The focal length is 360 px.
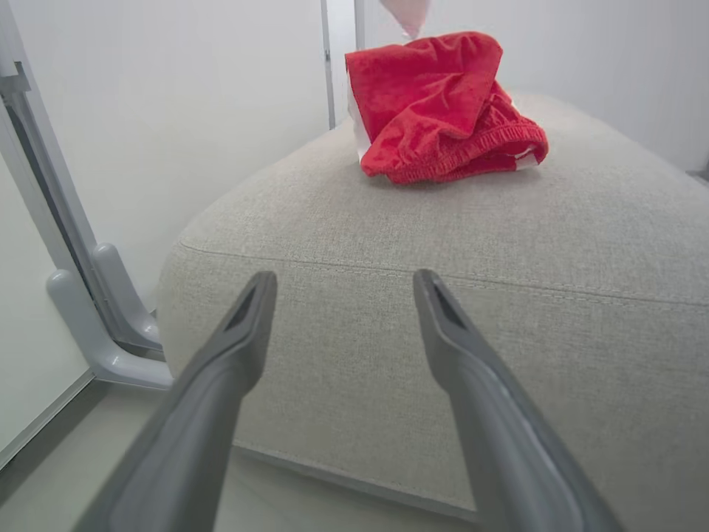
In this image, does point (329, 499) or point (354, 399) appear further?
point (329, 499)

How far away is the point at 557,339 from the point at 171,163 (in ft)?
2.288

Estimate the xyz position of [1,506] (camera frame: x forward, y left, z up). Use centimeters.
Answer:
(44.6, 46.2, -31.6)

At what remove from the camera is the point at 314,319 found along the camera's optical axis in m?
0.279

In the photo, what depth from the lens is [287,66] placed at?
3.491ft

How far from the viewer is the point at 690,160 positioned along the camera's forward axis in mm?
1192

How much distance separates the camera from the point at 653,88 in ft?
3.609

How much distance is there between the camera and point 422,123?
290 mm

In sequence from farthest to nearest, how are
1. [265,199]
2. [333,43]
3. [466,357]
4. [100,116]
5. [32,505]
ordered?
[333,43] > [100,116] > [32,505] > [265,199] > [466,357]

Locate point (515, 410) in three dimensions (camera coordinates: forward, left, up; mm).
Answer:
(65, -29, -26)

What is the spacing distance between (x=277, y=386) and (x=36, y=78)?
498mm

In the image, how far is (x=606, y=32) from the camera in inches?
41.29

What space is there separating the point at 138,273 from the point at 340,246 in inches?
20.08

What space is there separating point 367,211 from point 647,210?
8.56 inches

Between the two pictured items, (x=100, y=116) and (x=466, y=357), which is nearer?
(x=466, y=357)

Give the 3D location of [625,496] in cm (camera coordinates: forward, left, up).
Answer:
(25.7, -19.7, -16.8)

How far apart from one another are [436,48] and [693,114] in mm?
1343

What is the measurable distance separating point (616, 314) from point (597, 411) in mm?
66

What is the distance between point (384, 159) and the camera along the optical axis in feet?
1.042

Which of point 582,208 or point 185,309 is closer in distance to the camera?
point 582,208

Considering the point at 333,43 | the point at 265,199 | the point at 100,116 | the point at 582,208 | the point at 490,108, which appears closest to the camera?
the point at 582,208

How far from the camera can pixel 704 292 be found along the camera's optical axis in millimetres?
216

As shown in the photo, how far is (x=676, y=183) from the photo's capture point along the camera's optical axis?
31.1 cm
